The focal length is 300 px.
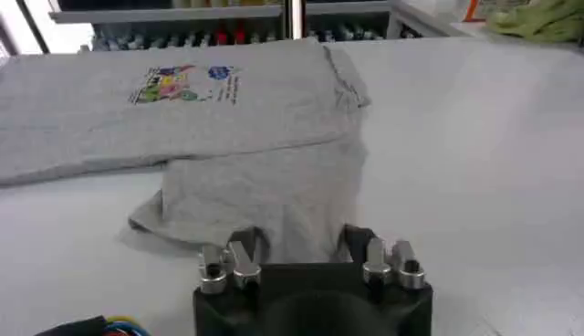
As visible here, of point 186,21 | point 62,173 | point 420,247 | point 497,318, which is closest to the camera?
point 497,318

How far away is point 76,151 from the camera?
316 mm

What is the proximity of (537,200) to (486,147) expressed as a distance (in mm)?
81

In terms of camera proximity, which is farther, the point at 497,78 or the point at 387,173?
the point at 497,78

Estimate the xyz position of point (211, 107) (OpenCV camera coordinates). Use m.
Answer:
(-0.110, -0.086, 0.393)

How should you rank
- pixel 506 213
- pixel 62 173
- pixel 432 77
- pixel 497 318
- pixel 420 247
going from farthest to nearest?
pixel 432 77
pixel 62 173
pixel 506 213
pixel 420 247
pixel 497 318

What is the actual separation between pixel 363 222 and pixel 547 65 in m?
0.519

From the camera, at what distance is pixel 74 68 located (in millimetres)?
486

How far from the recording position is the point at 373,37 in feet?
4.345

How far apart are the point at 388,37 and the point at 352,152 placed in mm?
1026

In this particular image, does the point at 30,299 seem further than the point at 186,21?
No

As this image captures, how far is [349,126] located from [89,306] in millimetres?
296

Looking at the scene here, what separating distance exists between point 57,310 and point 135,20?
149.4 centimetres

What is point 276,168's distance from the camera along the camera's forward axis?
29.4cm

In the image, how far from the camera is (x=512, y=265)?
0.731 ft

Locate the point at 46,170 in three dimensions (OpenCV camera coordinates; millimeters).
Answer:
(-237, -3, 284)

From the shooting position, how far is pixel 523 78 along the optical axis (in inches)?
18.79

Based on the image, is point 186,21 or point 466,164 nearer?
point 466,164

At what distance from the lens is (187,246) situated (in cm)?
23.3

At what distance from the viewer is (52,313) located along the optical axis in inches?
7.66

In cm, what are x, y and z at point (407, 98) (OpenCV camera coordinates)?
(15.6, -10.5, 42.1)

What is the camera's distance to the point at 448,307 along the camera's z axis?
19.9 cm

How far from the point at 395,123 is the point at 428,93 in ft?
0.353
